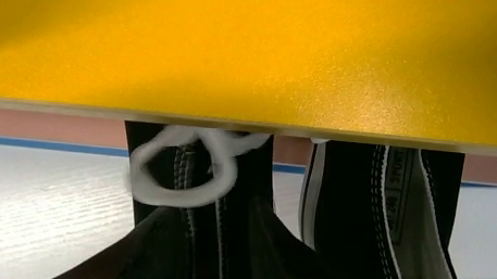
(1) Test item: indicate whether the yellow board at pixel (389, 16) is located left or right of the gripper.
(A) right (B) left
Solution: (A)
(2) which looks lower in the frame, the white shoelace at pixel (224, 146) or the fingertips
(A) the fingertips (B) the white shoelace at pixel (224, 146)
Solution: (A)
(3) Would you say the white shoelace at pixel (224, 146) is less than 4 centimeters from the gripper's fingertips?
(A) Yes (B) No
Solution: (A)
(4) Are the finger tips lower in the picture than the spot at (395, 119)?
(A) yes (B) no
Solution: (A)
